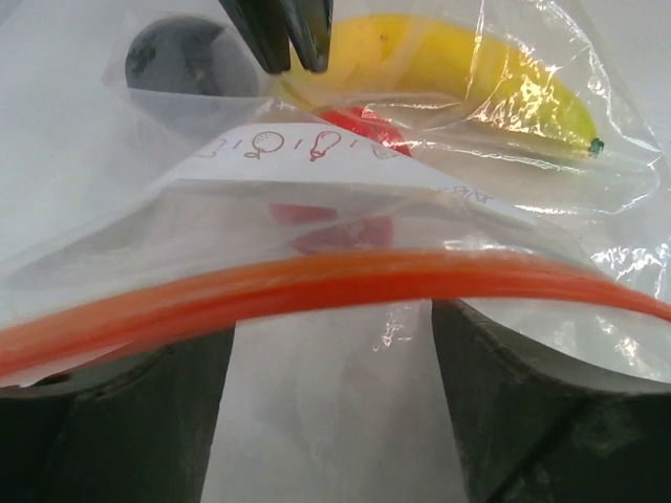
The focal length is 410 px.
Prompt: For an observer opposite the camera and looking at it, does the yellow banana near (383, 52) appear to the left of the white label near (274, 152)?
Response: yes

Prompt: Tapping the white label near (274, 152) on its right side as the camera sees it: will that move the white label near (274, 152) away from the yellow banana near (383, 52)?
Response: yes

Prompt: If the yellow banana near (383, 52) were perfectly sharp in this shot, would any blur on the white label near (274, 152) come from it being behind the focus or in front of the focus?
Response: in front of the focus

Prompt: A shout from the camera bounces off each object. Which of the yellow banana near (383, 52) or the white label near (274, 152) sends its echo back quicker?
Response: the white label

